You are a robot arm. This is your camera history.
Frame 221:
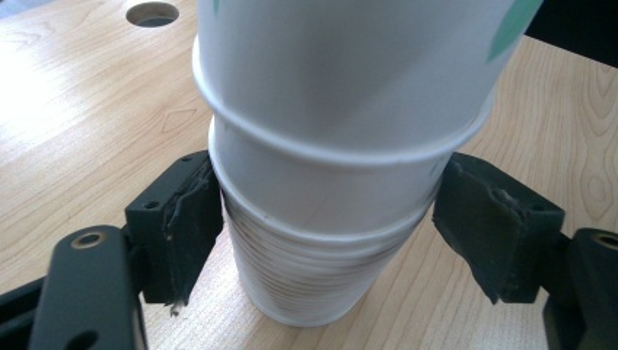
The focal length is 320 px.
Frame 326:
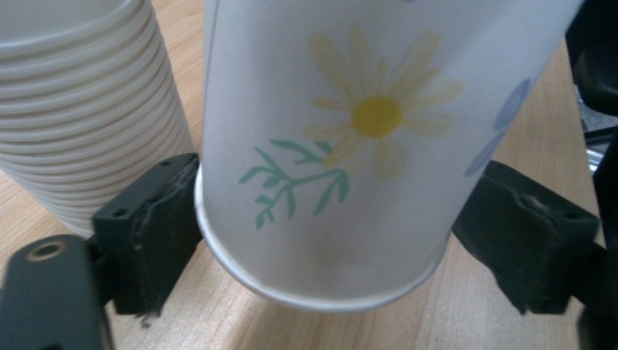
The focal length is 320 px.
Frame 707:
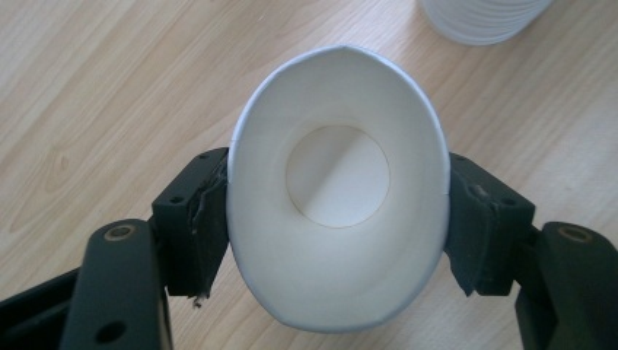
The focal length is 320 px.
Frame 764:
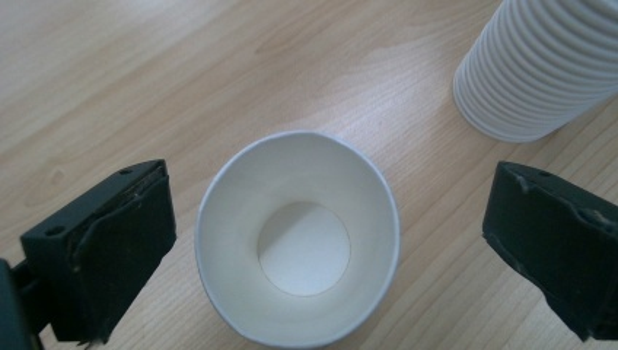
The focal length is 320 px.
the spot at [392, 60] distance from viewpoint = 22.3 centimetres
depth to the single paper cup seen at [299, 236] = 18.8 centimetres
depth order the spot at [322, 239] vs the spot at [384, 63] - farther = The spot at [384, 63]
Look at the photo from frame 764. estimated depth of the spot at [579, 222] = 6.2 centimetres
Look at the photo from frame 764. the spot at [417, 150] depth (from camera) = 20.2 centimetres
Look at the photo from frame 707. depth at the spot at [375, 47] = 20.3 centimetres
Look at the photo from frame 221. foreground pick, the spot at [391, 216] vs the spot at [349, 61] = The spot at [349, 61]
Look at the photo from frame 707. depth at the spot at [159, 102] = 21.9 centimetres
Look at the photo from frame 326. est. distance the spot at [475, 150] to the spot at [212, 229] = 5.9 centimetres
